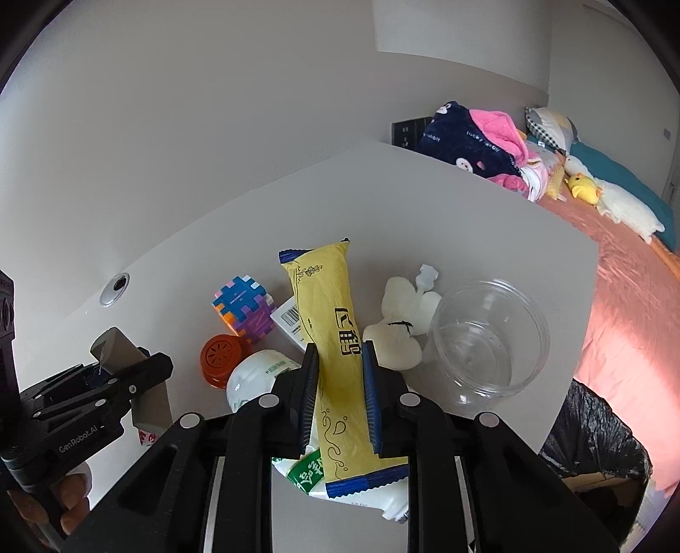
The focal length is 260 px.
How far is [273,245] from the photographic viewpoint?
0.296m

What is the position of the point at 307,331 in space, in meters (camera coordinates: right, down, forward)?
(-0.016, 0.022, 0.128)

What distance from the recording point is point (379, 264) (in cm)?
25.9

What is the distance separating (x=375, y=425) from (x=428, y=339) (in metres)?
0.141

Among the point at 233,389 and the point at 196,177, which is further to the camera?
the point at 196,177

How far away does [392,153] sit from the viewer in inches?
18.19

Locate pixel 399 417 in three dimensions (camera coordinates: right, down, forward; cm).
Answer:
(1.8, 4.1, 7.2)

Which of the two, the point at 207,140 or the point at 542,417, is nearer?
the point at 542,417

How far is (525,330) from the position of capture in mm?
190

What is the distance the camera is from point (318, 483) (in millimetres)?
113

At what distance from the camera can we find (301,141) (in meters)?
0.405

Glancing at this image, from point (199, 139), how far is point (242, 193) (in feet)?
0.403

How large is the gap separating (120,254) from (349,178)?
1.255 ft

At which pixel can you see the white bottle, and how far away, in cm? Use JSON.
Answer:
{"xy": [259, 374], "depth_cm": 14.9}

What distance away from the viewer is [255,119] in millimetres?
328

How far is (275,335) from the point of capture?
21.4 centimetres

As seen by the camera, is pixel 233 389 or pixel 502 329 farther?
pixel 502 329

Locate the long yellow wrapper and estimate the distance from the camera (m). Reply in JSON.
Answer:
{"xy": [336, 353], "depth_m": 0.115}

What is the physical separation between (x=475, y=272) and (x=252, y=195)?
344mm
